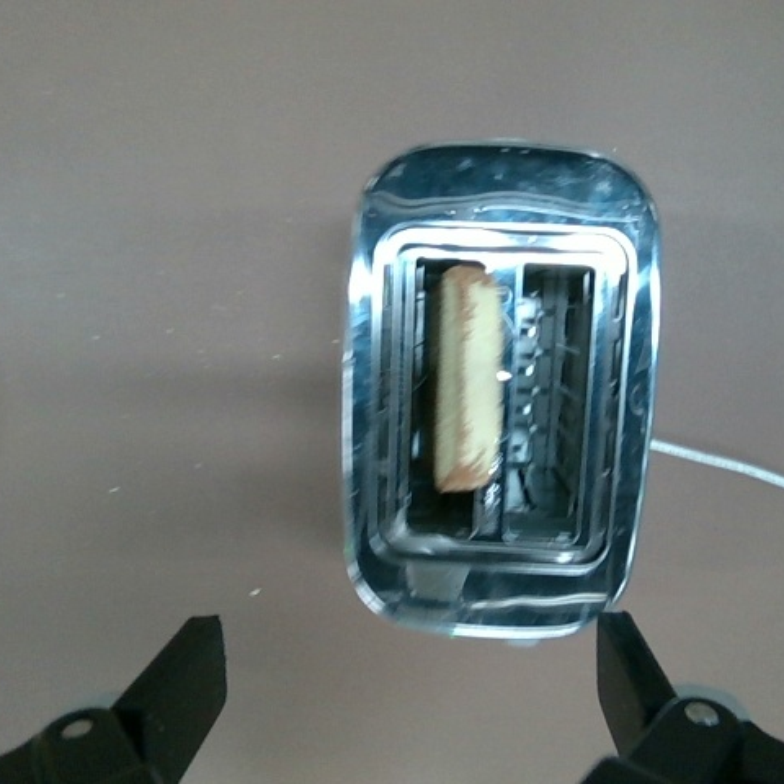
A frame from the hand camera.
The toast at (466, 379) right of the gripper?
yes
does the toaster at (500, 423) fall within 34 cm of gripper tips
yes
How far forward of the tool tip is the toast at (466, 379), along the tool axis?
Looks like 13.0 cm.
